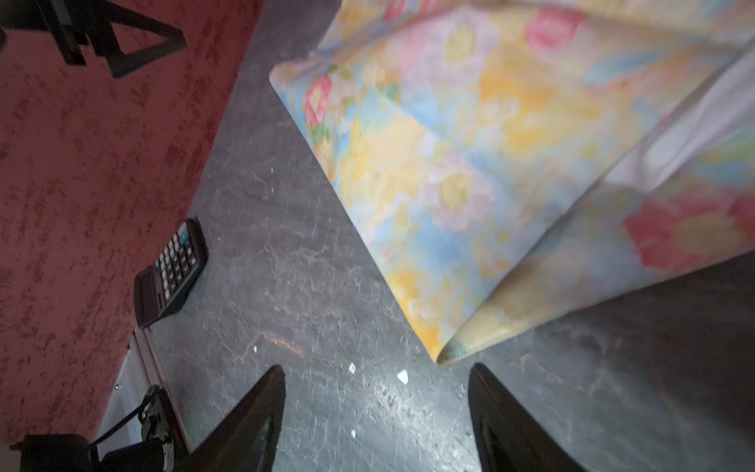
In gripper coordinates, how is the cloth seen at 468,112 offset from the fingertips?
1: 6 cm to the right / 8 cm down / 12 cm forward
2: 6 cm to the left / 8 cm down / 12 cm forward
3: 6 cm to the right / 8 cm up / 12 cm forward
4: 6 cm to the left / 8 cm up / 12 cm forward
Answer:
3
